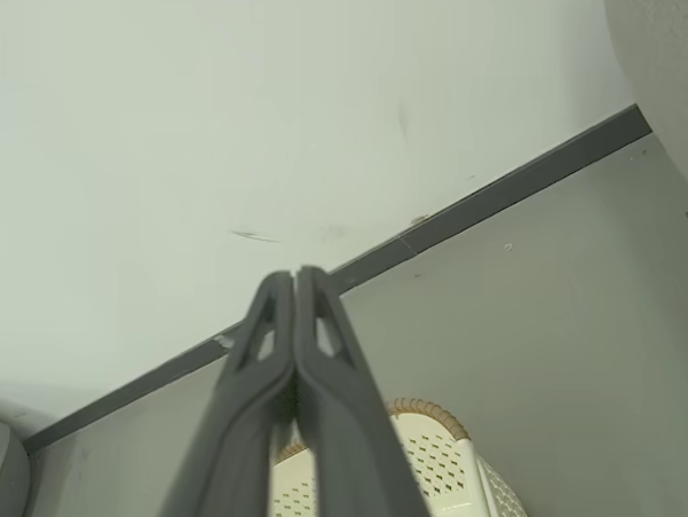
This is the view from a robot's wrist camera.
Query: How far from the camera would you say point (x=545, y=6) is?
Result: 21.0 inches.
Query: Guess how far point (x=112, y=257) is from the lens.
Result: 29.7 inches.
Query: how far is it point (x=425, y=141) to point (x=613, y=486)
Result: 14.6 inches.
Query: In terms of distance from the camera, by what margin does point (x=519, y=203) exceed point (x=613, y=486)?
Result: 8.2 inches.
Query: How far away does point (x=629, y=264) sit from the point where this was shot?
Result: 21.9 inches.
Query: Tell me the distance from the viewpoint to point (x=619, y=488).
Result: 18.2 inches.
Query: Point (x=425, y=141) — depth?
Result: 25.2 inches.
